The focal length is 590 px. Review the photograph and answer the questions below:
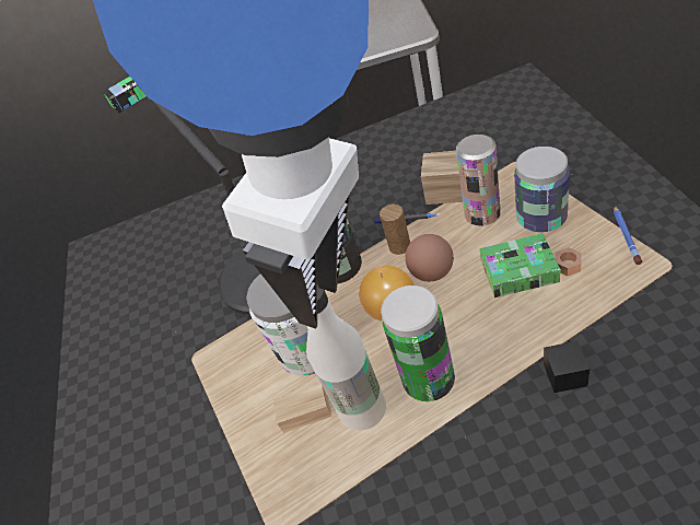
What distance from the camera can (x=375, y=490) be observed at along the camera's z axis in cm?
65.2

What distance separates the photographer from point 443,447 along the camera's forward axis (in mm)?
666

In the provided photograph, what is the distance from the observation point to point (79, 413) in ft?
2.699

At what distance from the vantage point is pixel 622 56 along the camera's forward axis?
2.067 m

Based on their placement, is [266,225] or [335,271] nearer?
[266,225]

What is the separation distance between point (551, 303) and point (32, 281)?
1.858 metres

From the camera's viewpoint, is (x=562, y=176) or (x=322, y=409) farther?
(x=562, y=176)

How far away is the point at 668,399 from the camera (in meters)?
0.641

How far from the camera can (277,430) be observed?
2.388ft

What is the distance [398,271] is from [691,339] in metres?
0.353

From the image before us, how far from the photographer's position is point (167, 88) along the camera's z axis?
215 mm

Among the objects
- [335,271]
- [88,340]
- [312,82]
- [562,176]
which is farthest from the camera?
[88,340]

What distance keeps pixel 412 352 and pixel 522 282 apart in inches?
8.81

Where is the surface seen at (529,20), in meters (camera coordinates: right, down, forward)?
(0.728, -0.981, 2.373)

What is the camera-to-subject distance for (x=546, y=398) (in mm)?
675

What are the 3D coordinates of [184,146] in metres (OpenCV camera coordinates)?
(-0.670, -0.471, 2.369)

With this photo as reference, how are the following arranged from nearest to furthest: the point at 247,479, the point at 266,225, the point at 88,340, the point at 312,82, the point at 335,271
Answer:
the point at 312,82, the point at 266,225, the point at 335,271, the point at 247,479, the point at 88,340

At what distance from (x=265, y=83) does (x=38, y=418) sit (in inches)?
67.03

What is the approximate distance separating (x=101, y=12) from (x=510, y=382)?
0.617 m

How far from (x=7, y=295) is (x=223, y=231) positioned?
1.390 meters

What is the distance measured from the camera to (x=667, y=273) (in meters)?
0.746

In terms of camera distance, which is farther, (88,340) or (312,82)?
(88,340)

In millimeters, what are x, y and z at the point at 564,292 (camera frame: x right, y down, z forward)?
(279, 39, 760)
